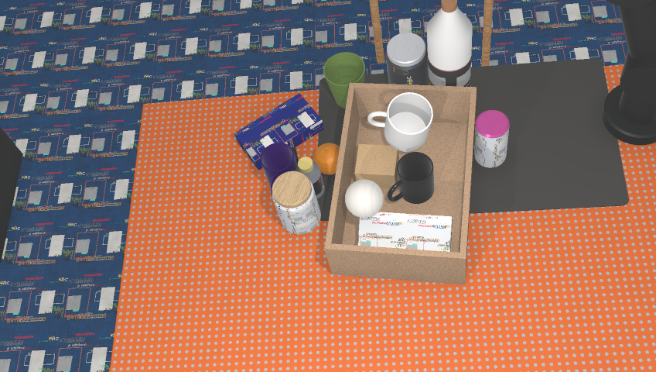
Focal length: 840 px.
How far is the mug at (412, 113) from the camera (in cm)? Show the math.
True size ≈ 11.1 cm
Endpoints: (386, 138), (427, 100)
Size in pixels = √((427 - 386)² + (138 - 100)²) = 56 px
Depth = focal length × true size / size in pixels = 840 × 11.1 / 56 = 166.5 cm
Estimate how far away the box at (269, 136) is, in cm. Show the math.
True size ≈ 17.3 cm
Endpoints: (245, 152), (312, 110)
Size in pixels = √((312 - 245)² + (152 - 110)²) = 79 px
Depth = focal length × true size / size in pixels = 840 × 17.3 / 79 = 183.9 cm
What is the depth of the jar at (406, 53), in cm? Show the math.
True size ≈ 10.6 cm
Endpoints: (406, 32), (406, 84)
Size in pixels = 84 - 32 = 52 px
Depth = focal length × true size / size in pixels = 840 × 10.6 / 52 = 171.2 cm
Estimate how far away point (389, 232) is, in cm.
162.4
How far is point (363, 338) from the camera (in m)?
1.589
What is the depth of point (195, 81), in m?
3.152
